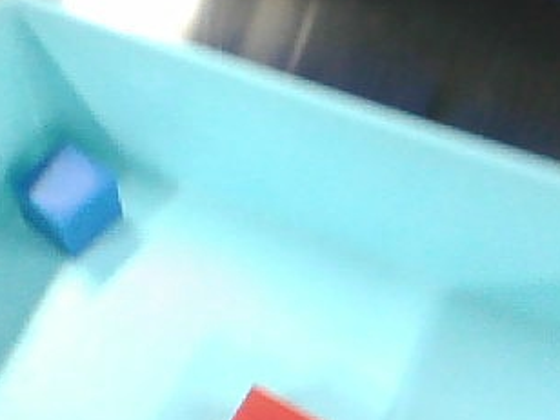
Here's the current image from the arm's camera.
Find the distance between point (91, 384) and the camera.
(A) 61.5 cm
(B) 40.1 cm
(B)
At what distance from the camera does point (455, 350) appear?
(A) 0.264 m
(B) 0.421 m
(B)
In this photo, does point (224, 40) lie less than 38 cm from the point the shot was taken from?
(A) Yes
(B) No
(B)
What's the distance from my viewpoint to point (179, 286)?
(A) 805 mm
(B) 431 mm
(B)
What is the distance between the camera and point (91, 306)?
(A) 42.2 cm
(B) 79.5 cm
(A)
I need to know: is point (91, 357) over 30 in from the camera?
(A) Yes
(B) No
(B)
